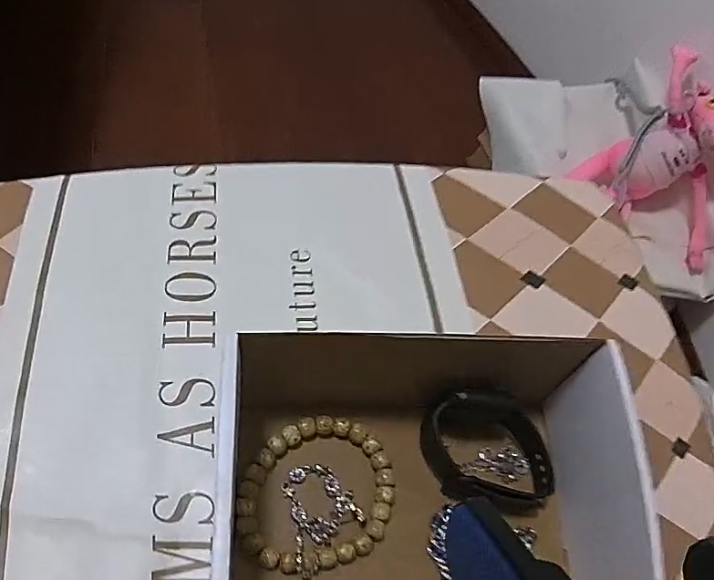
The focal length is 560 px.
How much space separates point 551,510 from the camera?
0.26 meters

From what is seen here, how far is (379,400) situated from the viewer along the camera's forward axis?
26.7cm

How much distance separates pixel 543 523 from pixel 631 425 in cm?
7.3

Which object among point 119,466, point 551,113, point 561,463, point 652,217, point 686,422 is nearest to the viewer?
point 119,466

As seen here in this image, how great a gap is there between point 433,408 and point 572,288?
15.4 cm

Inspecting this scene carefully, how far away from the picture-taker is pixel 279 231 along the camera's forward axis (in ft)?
1.09

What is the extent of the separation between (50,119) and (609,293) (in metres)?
1.08

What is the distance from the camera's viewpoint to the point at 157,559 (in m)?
0.21

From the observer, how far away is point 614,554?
0.21 meters

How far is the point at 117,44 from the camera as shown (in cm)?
118.5

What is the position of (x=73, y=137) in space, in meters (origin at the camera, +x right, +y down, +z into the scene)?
(-0.543, -0.317, 0.977)

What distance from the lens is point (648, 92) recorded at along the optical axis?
82.0cm

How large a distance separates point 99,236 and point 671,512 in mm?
381

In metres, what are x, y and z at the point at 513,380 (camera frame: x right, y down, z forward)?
(0.077, 0.042, 0.262)

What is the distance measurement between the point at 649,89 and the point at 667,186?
7.11 inches

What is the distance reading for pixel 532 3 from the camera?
3.764 ft

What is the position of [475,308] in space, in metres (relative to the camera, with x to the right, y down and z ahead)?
(0.071, 0.010, 0.328)

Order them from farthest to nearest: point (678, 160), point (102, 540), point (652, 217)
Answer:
point (652, 217), point (678, 160), point (102, 540)

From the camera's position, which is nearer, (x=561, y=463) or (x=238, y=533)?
(x=238, y=533)

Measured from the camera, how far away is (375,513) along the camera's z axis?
241 millimetres

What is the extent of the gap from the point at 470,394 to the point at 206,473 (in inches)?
5.04

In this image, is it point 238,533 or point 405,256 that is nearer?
point 238,533

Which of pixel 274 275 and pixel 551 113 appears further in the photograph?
pixel 551 113
